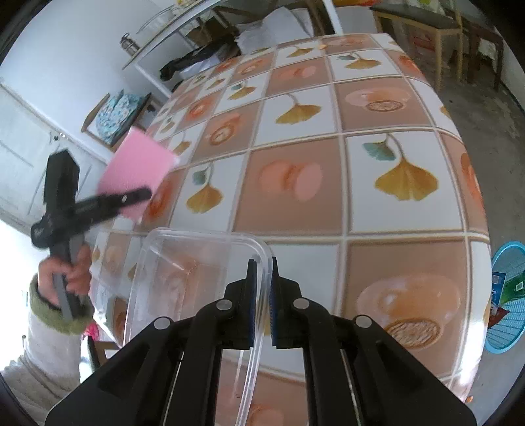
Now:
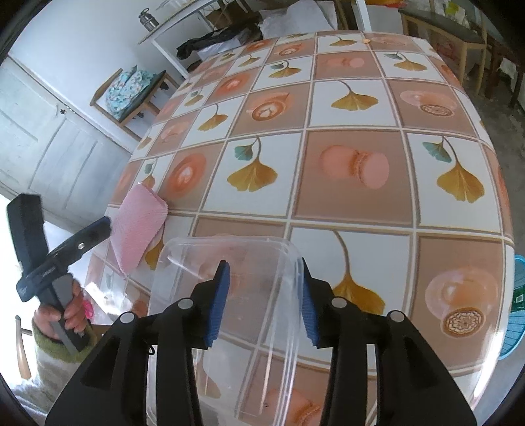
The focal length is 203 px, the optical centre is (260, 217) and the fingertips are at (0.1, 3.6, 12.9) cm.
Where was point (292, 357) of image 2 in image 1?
[254, 363]
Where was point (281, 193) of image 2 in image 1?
[224, 212]
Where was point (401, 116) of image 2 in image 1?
[343, 120]
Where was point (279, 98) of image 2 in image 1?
[232, 121]
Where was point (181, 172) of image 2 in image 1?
[154, 198]
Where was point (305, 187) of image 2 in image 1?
[244, 205]
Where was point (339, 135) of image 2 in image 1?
[278, 150]
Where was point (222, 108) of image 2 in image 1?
[187, 135]
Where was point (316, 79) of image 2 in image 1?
[267, 96]
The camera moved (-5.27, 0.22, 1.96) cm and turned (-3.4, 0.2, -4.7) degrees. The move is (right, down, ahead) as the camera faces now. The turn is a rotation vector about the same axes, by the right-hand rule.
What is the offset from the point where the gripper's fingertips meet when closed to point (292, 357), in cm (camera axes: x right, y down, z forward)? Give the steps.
Same point in image 1: (254, 363)
Lens distortion: too large to triangulate
Estimated depth ≈ 11.6 cm
Right of the camera ≈ 2.3 cm
Down from the camera ≈ 9.9 cm
Offset = (right, down, depth) − fingertips = (2.3, 9.9, 11.6) − (0.1, 3.6, 12.9) = (2.2, 6.3, -1.3) cm
Is that point where the fingertips would close? no
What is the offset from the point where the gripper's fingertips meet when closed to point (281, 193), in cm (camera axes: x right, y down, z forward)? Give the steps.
Same point in image 1: (224, 212)
Lens distortion: small
With the camera's turn undone = (224, 212) rotated by (3.4, -0.2, 4.7) degrees = (224, 197)
Shift in x = 224 − 281 = -57 px
Pixels from centre = 224 − 260 = -36 px
Depth = (focal length × move right − pixels from centre × move ahead) ÷ shift = (203 × (-5.27) − (-36) × 1.96) ÷ (-57) = (-1069.81 − (-70.56)) ÷ (-57) = -999.25 ÷ (-57) = 17.5 cm
Right of the camera = (x − centre x) × depth ÷ focal length = (281 − 260) × 17.5 ÷ 203 = 1.8 cm
Down from the camera = (y − centre y) × depth ÷ focal length = (193 − 217) × 17.5 ÷ 203 = -2.1 cm
Offset = (right, down, depth) − fingertips = (1.8, -2.1, 17.5) − (0.1, 3.6, 12.9) = (1.7, -5.7, 4.6) cm
Is that point where the fingertips would close? no
